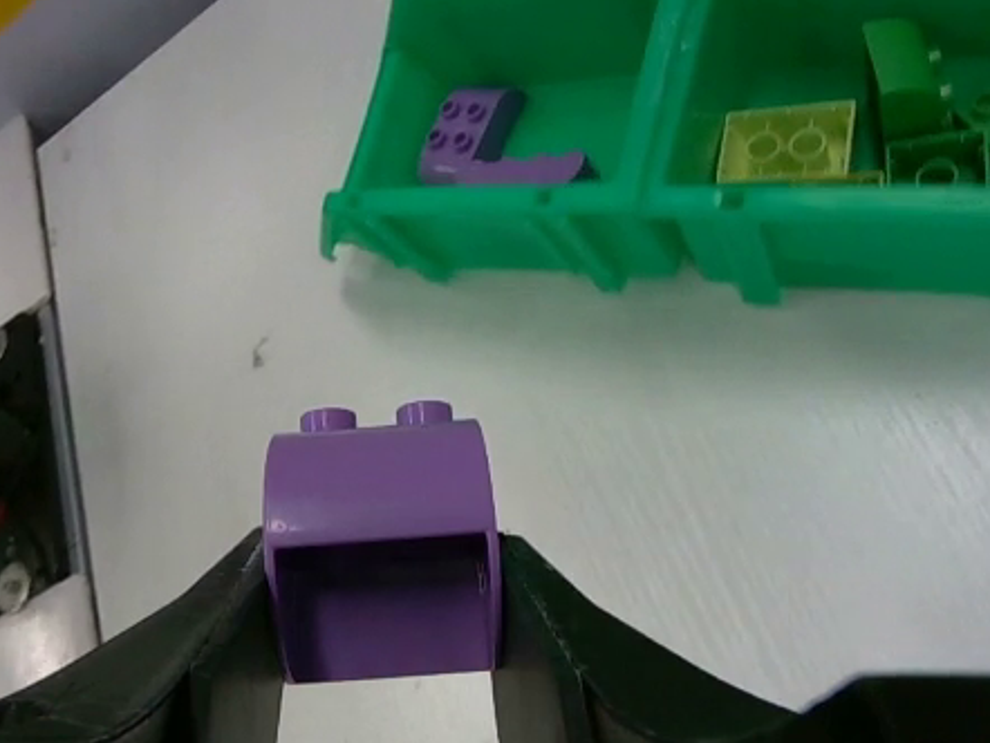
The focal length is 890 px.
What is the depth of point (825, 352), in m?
0.334
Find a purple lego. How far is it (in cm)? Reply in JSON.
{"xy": [381, 531], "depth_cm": 12.1}
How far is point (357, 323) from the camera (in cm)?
45.4
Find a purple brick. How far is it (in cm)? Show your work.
Pixel: (471, 128)
Endpoints: (438, 122), (502, 149)
Size in pixels = sqrt((502 - 438)^2 + (149 - 122)^2) = 69 px
True size: about 3.5 cm
Distance from the camera = focal length * true size / size in pixels = 890 * 3.5 / 69 = 45.1 cm
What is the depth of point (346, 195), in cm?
37.3
